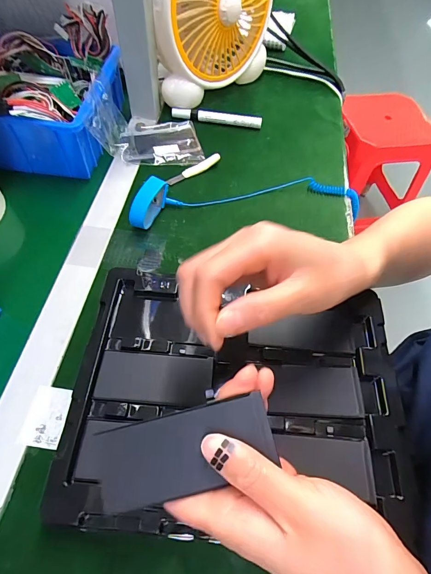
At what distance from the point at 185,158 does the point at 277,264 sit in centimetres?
33.2

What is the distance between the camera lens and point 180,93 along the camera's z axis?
21.17 inches

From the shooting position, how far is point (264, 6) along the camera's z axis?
520 millimetres

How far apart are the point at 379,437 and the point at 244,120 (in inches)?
18.53

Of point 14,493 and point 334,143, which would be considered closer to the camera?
point 14,493

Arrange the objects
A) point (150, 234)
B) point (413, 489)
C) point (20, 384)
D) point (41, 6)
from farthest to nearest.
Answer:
point (41, 6) > point (150, 234) > point (20, 384) > point (413, 489)

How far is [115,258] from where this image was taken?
393 millimetres

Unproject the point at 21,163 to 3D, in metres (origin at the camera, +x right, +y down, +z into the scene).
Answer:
(-0.260, -0.165, 0.452)

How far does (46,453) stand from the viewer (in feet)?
0.941

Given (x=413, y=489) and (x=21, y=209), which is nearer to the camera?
(x=413, y=489)

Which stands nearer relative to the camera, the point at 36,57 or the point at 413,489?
the point at 413,489

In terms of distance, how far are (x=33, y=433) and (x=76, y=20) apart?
1.660 feet

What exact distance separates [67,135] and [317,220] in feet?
1.071

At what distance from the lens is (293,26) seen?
75.5 cm

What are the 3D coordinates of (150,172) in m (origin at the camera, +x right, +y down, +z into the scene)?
(-0.089, -0.158, 0.465)

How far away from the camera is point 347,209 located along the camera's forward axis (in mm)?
454

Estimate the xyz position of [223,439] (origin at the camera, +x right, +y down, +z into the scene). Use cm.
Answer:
(0.4, 8.2, 18.1)

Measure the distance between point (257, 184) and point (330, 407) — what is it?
305 millimetres

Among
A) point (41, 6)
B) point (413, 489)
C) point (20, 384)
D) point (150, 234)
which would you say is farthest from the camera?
point (41, 6)

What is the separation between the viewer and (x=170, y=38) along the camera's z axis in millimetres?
454

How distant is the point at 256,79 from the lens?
1.986ft

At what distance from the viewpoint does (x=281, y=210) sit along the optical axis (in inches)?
17.78

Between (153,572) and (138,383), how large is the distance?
0.136 metres
